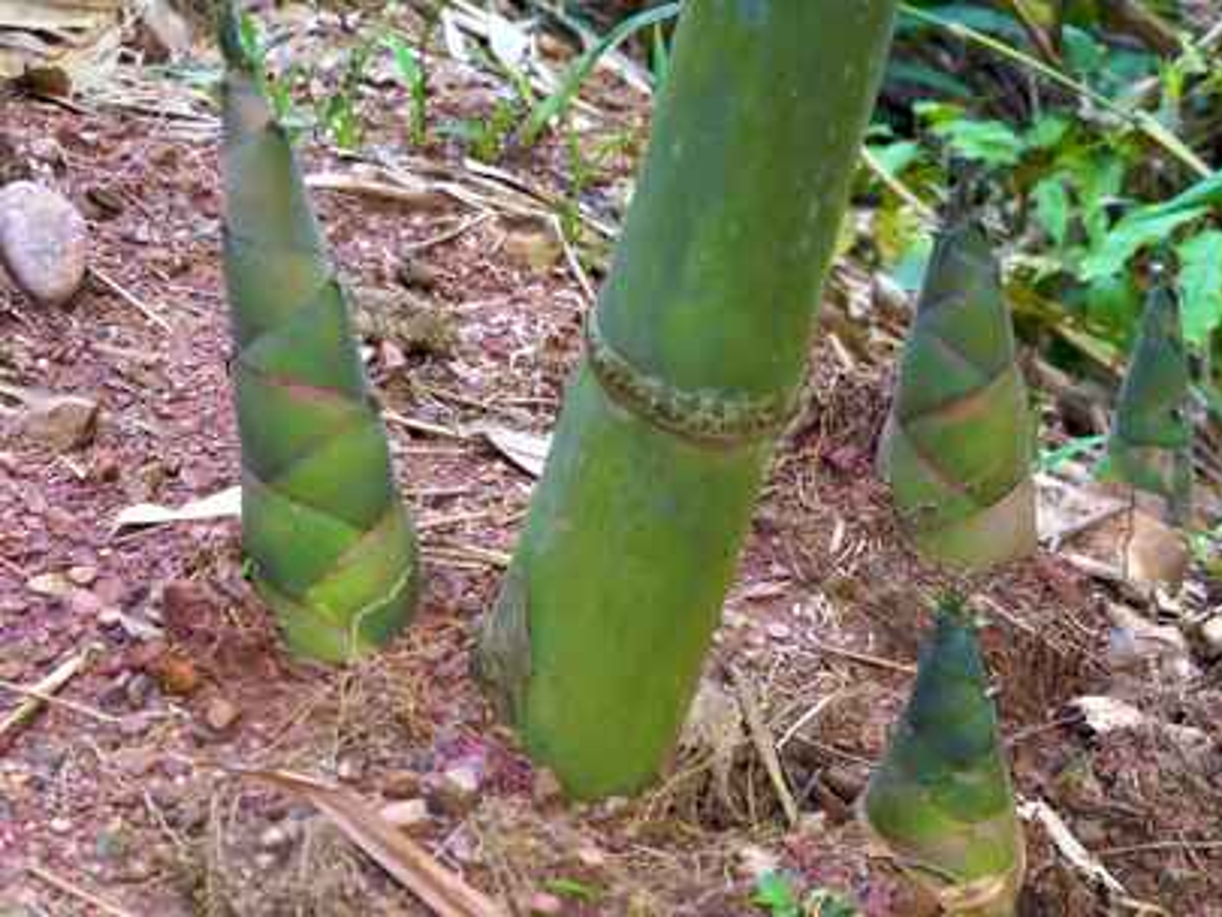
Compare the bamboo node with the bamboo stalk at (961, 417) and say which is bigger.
The bamboo stalk
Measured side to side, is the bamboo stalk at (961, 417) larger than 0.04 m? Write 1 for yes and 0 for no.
1
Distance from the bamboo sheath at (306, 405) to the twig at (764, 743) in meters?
0.30 m
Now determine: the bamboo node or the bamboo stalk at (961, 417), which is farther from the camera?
The bamboo stalk
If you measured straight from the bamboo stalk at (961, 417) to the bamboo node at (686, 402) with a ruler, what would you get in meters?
0.36 m
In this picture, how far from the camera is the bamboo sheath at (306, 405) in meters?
1.41 m
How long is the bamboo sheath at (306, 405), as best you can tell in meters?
0.32 m
